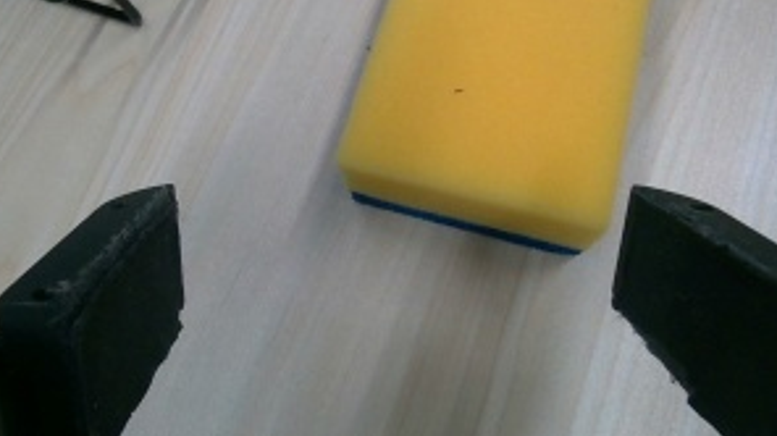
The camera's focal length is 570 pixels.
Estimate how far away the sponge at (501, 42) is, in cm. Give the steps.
Actual span ≈ 6.7 cm
Edge pixels: (382, 21), (635, 66)
Span in the image = √((635 - 382)² + (66 - 21)²) = 257 px
Distance = focal length × actual span / span in the image = 570 × 6.7 / 257 = 14.9 cm
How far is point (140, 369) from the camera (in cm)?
8.1
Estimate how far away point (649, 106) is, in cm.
17.6
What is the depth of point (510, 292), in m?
0.163
